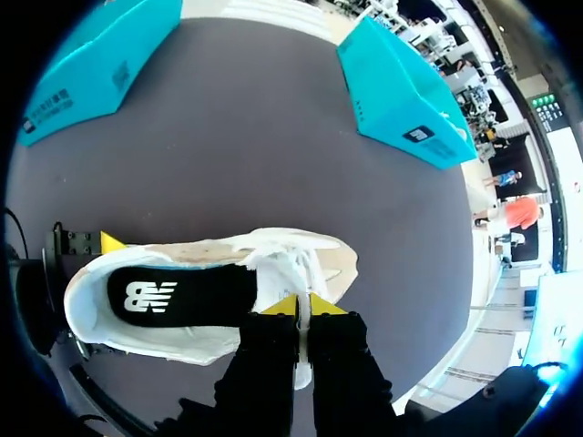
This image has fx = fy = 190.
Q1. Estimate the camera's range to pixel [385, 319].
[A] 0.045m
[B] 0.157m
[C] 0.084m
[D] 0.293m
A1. D

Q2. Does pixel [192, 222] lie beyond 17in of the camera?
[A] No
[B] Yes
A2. A

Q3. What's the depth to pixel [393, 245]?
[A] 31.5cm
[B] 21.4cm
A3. A

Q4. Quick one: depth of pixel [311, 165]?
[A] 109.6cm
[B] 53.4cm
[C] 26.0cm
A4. C

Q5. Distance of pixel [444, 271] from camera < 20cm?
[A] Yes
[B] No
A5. B

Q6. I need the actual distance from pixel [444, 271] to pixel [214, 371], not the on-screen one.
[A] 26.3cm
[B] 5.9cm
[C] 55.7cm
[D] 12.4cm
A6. C

